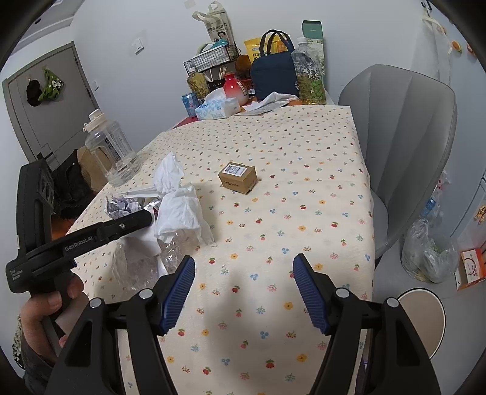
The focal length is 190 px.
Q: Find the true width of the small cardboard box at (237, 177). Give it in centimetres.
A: About 5.4 centimetres.
